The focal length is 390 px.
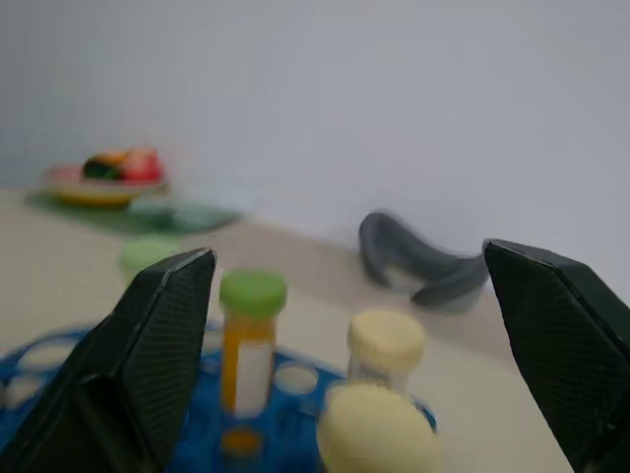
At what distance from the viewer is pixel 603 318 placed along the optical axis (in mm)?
61

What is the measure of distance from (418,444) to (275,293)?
9.8 centimetres

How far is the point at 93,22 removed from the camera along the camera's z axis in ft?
2.540

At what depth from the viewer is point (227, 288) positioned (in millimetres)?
188

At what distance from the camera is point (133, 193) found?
0.677 metres

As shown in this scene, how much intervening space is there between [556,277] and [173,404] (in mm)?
74

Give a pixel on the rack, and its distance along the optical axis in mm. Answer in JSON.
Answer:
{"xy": [285, 418], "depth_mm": 209}

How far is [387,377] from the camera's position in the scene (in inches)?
6.44

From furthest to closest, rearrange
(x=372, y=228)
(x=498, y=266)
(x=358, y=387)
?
(x=372, y=228) → (x=358, y=387) → (x=498, y=266)

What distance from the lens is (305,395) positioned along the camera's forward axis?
22.4cm

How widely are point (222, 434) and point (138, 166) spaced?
0.645 metres

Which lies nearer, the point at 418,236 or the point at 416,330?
the point at 416,330

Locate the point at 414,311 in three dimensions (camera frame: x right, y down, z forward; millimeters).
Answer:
(119, 86, 442)

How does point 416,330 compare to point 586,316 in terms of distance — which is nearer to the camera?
point 586,316

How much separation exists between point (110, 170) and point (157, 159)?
0.099 meters

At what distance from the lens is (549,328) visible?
7.2 cm

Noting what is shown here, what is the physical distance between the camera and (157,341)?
0.215ft

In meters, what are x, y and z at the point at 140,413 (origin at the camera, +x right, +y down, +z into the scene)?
(-0.026, 0.028, 0.060)
